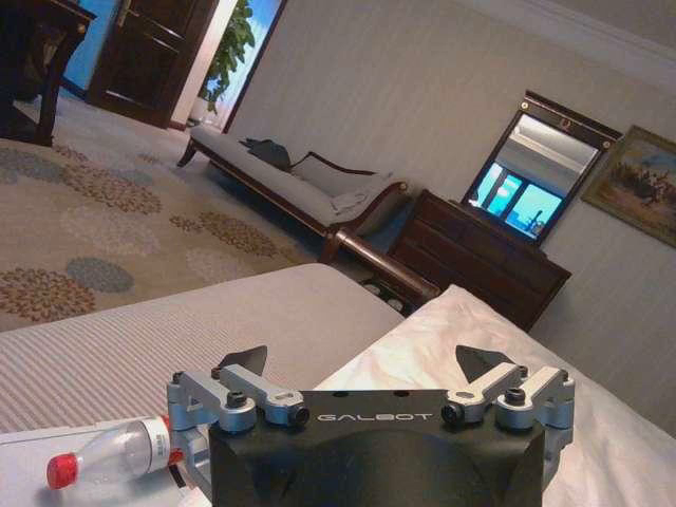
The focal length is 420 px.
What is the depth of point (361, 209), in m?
2.932
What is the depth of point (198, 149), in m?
3.405
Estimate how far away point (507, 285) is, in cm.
284.2
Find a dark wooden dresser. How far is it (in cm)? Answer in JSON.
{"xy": [451, 245], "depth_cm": 295.6}
